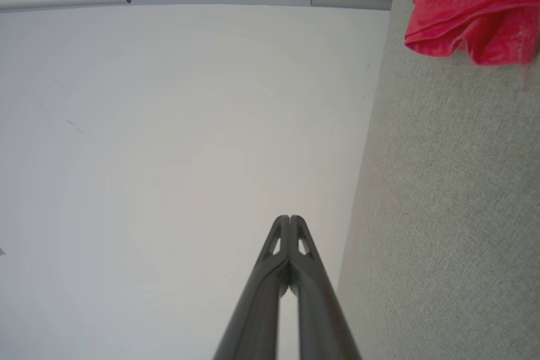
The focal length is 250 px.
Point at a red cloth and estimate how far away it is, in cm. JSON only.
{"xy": [486, 26], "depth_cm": 12.4}
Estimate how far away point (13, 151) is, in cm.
54.5
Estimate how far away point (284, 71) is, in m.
0.52
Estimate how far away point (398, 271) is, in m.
0.25
